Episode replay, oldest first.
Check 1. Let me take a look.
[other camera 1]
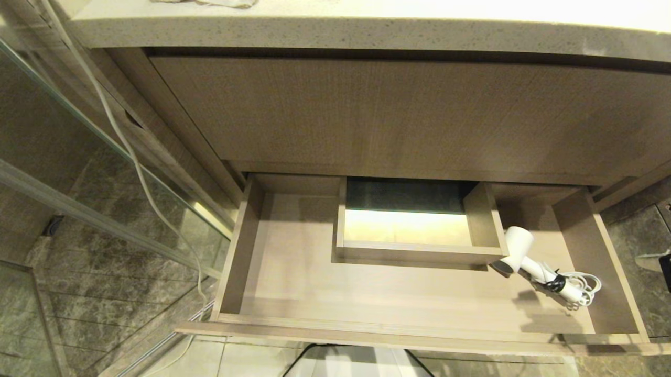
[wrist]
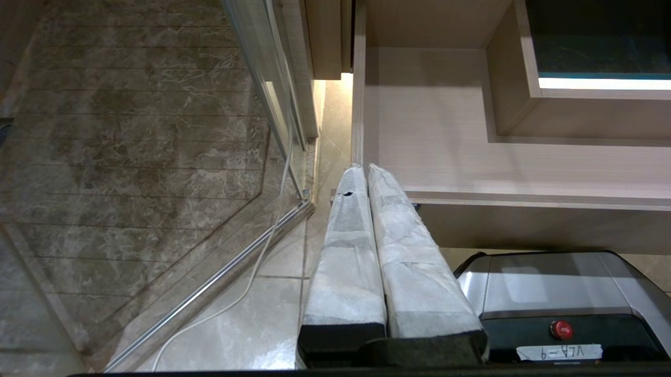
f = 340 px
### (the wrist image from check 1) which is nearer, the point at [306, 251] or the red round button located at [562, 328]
red round button located at [562, 328]

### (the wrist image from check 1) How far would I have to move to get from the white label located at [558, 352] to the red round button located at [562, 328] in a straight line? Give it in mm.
36

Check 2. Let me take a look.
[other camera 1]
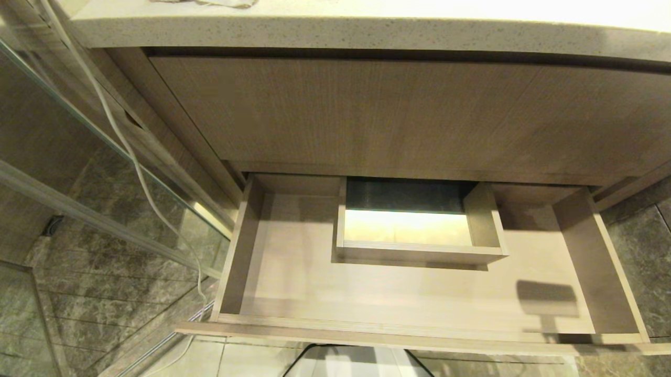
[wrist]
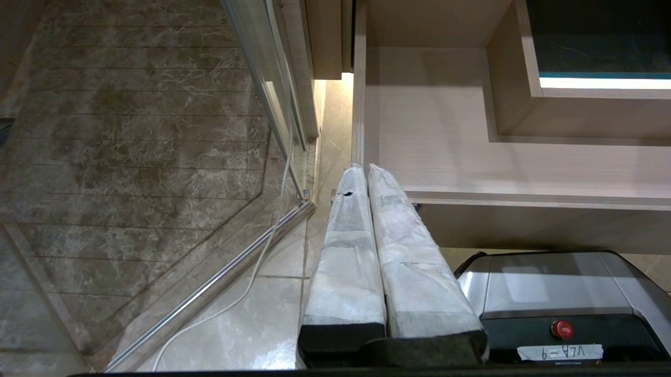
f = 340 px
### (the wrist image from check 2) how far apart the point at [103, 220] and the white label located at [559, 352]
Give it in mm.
896

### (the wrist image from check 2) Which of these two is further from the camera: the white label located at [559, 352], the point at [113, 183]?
point at [113, 183]

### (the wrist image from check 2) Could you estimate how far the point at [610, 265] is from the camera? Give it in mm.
508

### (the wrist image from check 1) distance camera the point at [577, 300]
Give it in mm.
496

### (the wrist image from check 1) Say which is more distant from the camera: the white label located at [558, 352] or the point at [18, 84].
point at [18, 84]

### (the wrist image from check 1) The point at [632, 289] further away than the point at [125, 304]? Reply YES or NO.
NO

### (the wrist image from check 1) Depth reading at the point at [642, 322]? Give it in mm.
490

